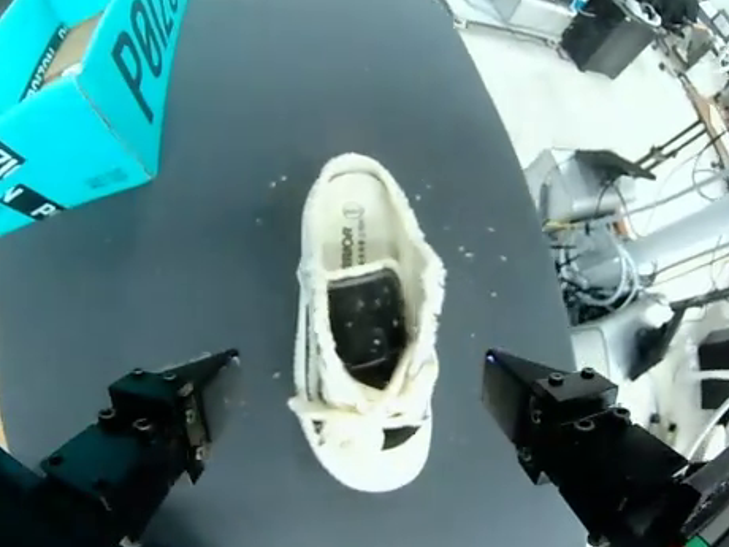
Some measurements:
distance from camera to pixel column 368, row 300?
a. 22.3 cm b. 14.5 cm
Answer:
a
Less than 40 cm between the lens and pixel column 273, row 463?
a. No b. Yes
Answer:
b
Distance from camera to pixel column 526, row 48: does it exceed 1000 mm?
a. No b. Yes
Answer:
b
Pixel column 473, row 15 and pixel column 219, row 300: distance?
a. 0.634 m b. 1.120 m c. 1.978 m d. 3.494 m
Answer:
c
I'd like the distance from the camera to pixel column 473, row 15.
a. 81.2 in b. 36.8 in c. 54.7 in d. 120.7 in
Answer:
c
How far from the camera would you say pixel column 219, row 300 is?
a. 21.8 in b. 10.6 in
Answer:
b
